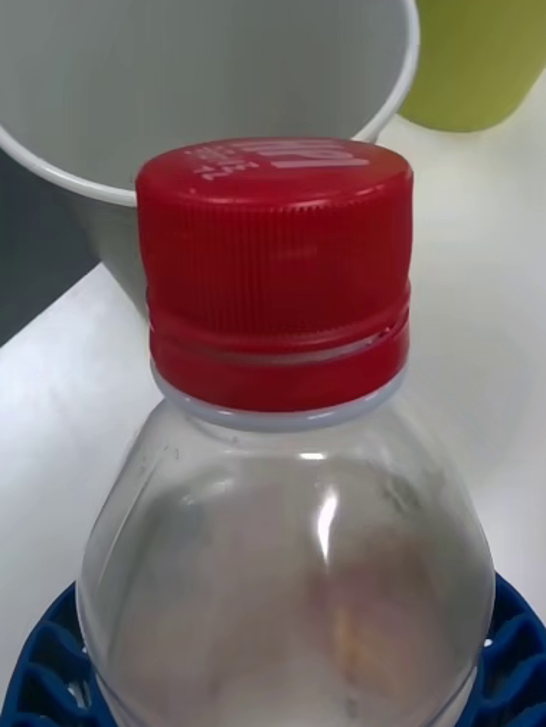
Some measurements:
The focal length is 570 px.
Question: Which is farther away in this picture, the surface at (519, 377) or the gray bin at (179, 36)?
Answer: surface at (519, 377)

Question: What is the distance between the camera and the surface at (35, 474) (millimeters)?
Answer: 408

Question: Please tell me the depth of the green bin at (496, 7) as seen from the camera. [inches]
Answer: 15.7

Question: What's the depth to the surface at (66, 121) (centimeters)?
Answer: 33.7

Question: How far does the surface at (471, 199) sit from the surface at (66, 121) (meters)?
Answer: 0.340

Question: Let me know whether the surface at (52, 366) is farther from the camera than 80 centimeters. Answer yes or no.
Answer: No

